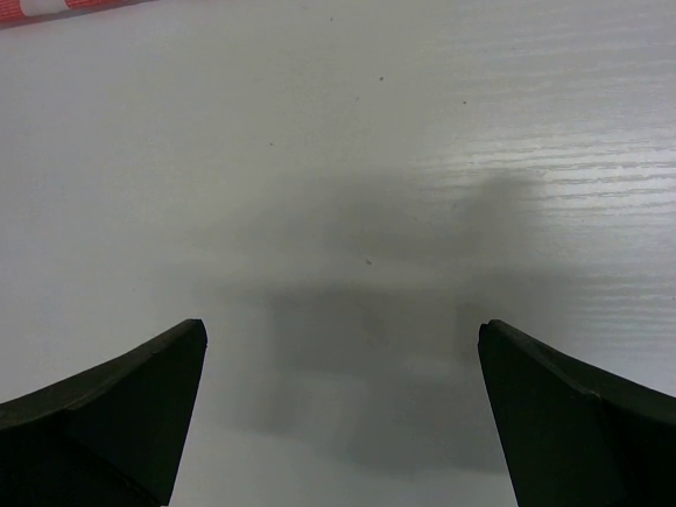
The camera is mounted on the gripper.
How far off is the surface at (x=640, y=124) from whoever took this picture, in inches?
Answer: Estimated at 6.2 inches.
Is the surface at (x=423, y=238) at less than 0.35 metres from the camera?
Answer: Yes
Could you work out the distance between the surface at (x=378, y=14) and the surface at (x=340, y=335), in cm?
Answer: Estimated: 13.2 centimetres.
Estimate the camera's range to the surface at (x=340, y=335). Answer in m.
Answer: Around 0.200 metres.
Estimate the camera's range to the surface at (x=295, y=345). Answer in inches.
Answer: Maybe 8.2 inches.
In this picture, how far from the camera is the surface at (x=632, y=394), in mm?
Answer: Its depth is about 83 millimetres.
